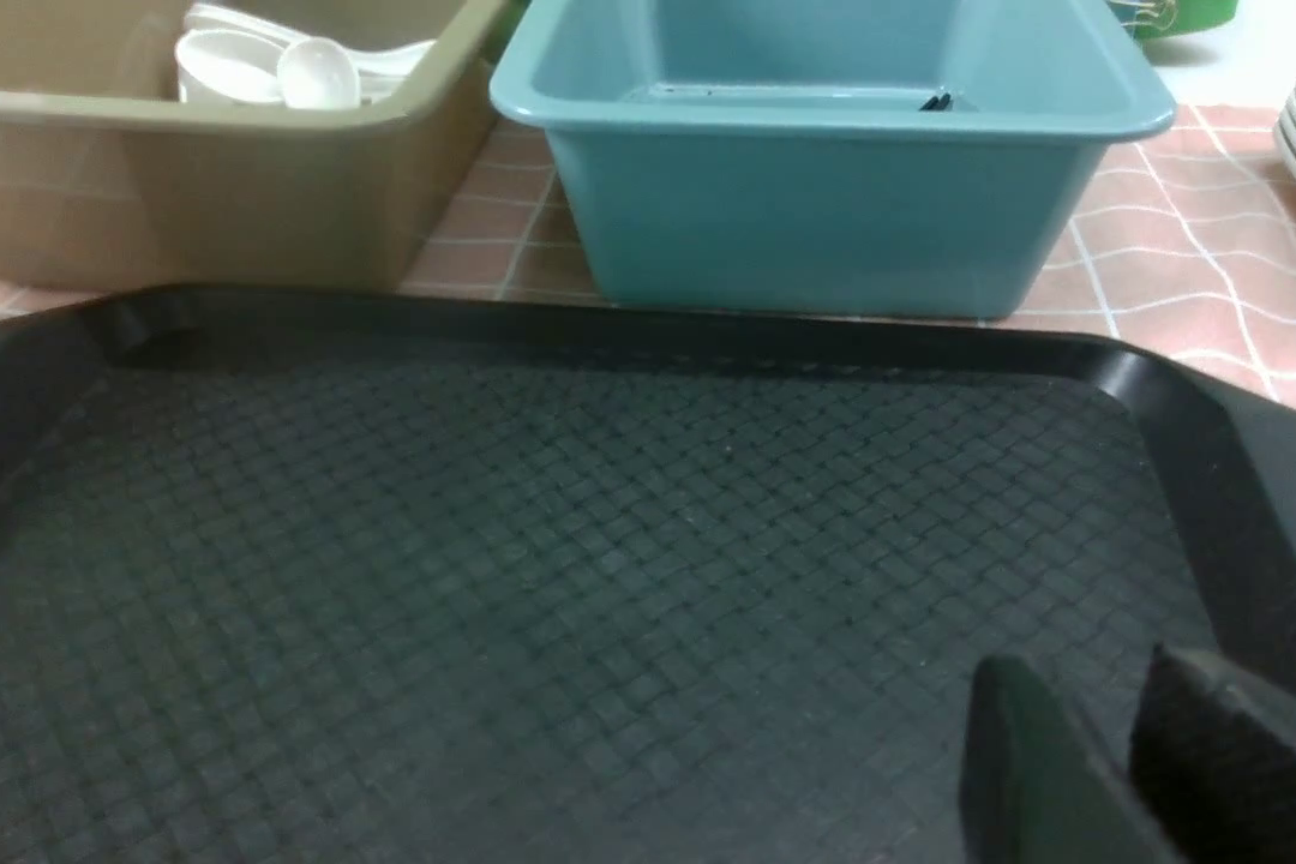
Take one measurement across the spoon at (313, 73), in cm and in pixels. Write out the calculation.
Real span ≈ 4.2 cm
Edges: (277, 73), (357, 73)
Apparent span = 357 - 277 = 80 px
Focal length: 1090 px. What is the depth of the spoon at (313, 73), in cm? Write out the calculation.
Depth = focal length · real span / apparent span = 1090 · 4.2 / 80 = 57.2 cm
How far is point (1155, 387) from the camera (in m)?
0.382
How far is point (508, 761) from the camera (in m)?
0.273
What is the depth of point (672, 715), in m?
0.285
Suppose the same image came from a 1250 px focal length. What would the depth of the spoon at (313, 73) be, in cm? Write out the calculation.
Depth = focal length · real span / apparent span = 1250 · 4.2 / 80 = 65.6 cm
